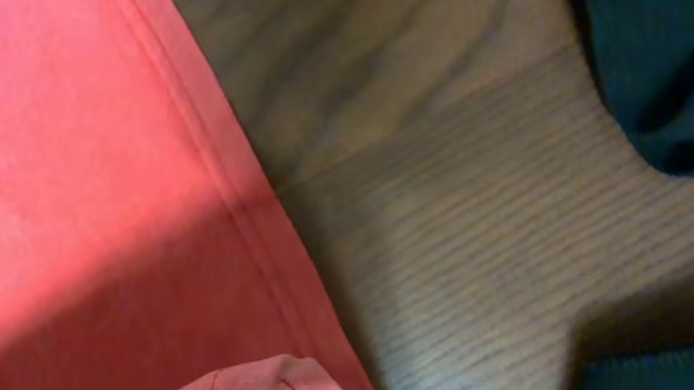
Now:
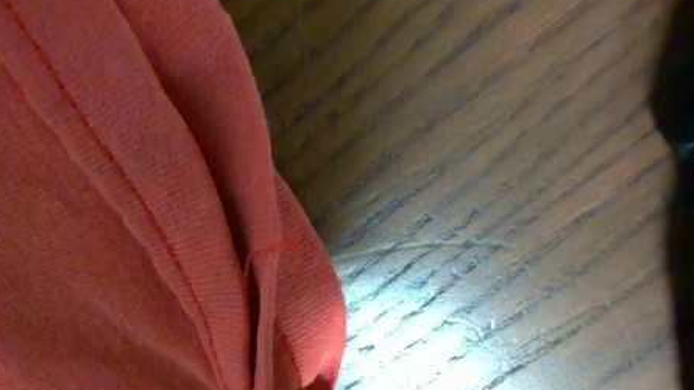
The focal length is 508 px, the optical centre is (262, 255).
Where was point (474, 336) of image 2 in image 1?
out of view
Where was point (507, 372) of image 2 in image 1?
out of view
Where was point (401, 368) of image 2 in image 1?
out of view
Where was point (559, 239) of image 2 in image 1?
out of view
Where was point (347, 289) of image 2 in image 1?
out of view
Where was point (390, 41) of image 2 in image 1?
[448, 355]
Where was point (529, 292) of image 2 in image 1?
out of view
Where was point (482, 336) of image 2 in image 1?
out of view
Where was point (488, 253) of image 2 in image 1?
out of view
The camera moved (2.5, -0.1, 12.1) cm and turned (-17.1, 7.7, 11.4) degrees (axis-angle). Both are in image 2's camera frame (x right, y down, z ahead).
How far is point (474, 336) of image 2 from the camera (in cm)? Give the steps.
Same point in image 1: out of view, so can't triangulate
Depth by eye ≈ 9.2 cm
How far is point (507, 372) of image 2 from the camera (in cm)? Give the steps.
Same point in image 1: out of view, so can't triangulate
Depth by eye ≈ 9.6 cm
